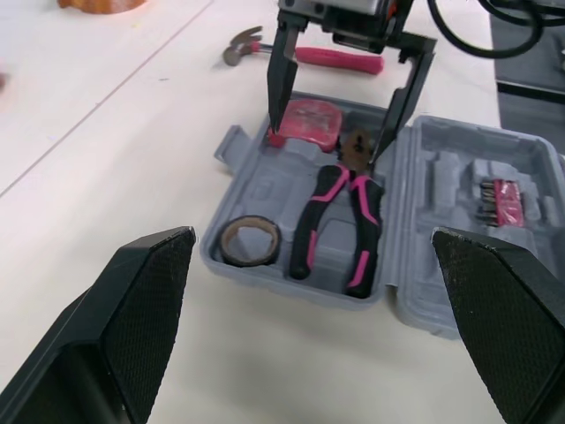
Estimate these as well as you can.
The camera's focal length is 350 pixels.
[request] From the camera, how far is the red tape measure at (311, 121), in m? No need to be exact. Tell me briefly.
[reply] The red tape measure at (311, 121) sits 0.31 m from the camera.
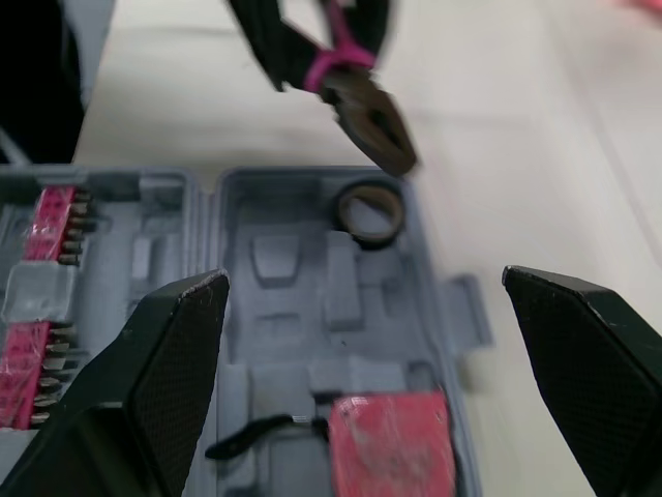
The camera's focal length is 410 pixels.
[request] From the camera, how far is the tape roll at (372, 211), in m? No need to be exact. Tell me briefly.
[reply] The tape roll at (372, 211) sits 0.25 m from the camera.
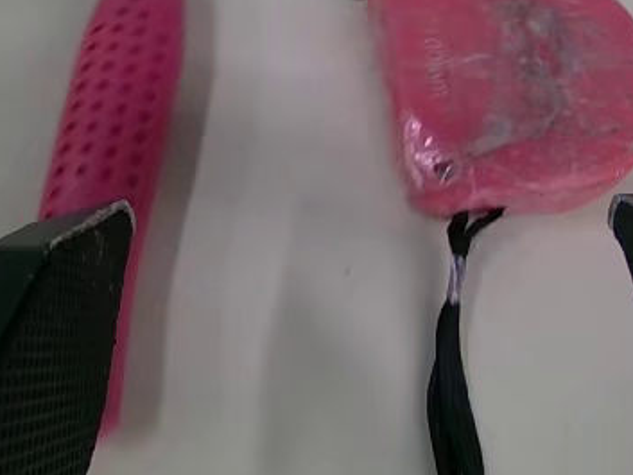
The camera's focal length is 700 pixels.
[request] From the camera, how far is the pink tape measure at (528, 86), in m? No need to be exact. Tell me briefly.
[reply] The pink tape measure at (528, 86) sits 0.14 m from the camera.
